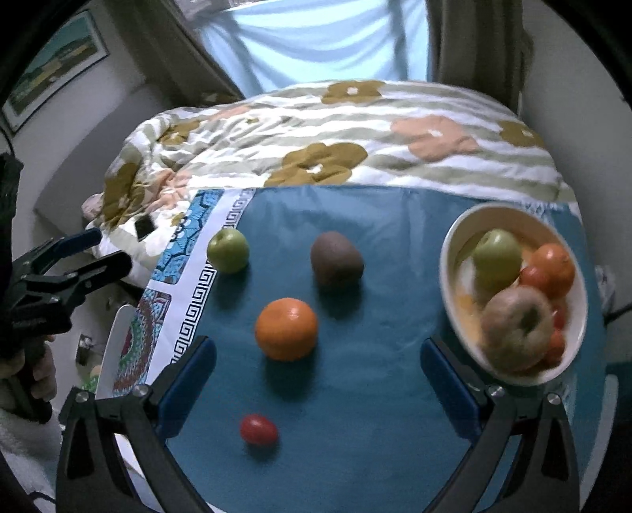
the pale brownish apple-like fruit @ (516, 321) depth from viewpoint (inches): 5.1
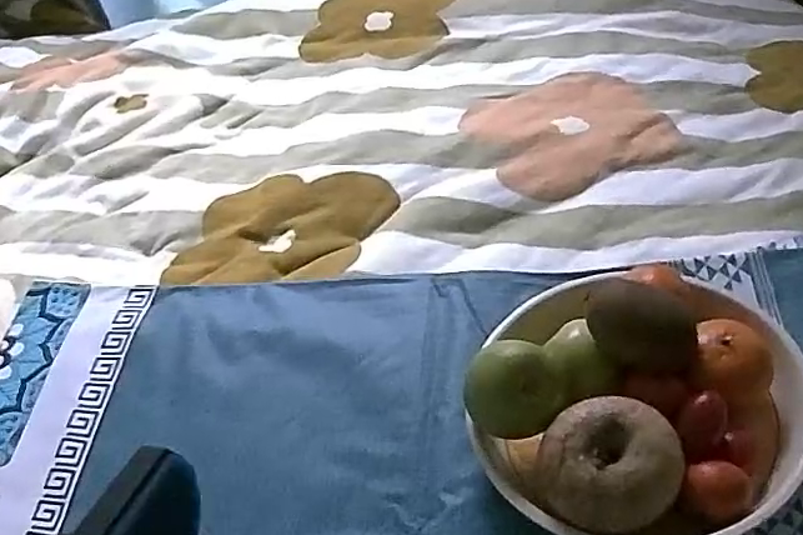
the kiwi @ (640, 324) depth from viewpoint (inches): 15.6
